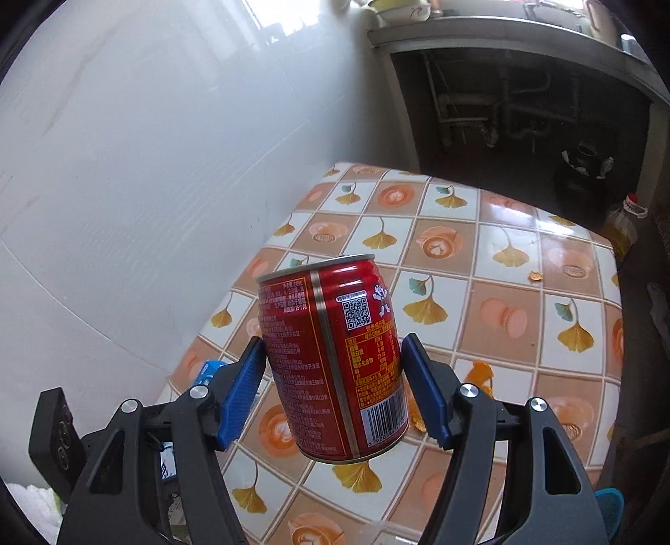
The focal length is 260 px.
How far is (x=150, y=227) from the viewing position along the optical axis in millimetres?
316

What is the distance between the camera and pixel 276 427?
0.260m

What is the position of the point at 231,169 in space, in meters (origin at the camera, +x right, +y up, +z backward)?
(-0.181, 0.192, -0.410)

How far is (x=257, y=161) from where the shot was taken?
1.471 ft

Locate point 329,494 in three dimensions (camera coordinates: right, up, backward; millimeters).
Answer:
(-3, -222, -193)

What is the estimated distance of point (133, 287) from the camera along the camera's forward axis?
0.310 metres

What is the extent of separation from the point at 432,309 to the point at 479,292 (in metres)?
0.063

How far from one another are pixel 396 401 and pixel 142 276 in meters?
0.394

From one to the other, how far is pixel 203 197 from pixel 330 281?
0.381 m

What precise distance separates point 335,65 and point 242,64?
31.5 centimetres

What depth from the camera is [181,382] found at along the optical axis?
335 millimetres

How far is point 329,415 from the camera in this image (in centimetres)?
9.3

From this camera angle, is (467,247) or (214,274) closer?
(467,247)

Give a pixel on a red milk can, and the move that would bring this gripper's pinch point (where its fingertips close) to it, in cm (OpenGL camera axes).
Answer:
[335, 361], offset (0.0, 0.5, 3.6)

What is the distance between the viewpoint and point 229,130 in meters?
0.379

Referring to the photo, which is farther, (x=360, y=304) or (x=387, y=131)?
(x=387, y=131)

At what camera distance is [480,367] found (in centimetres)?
22.0
